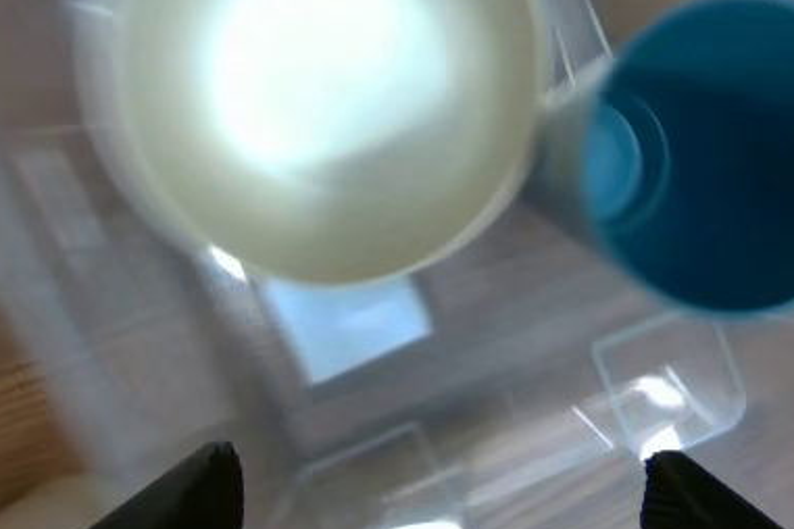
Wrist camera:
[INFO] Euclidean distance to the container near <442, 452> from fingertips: 29.8 centimeters.
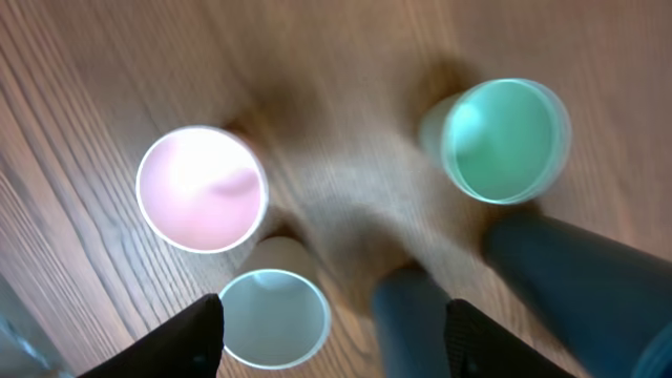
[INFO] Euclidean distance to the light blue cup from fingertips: 23.7 centimeters.
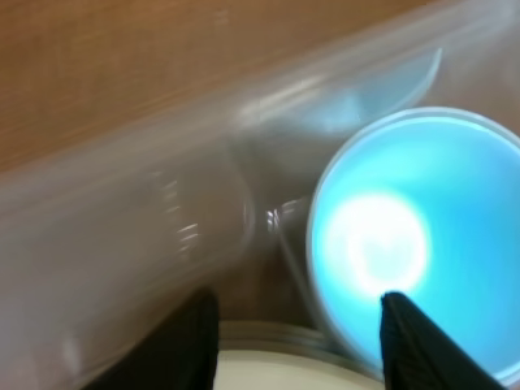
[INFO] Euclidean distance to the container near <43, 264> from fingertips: 16.0 centimeters.
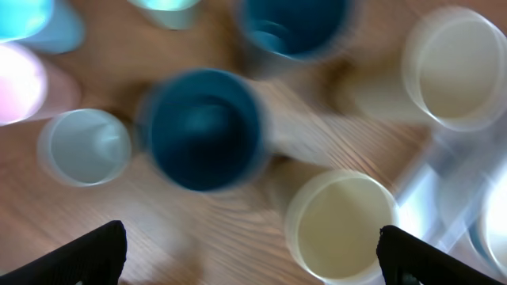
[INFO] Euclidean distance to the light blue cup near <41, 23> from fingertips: 28.9 centimeters.
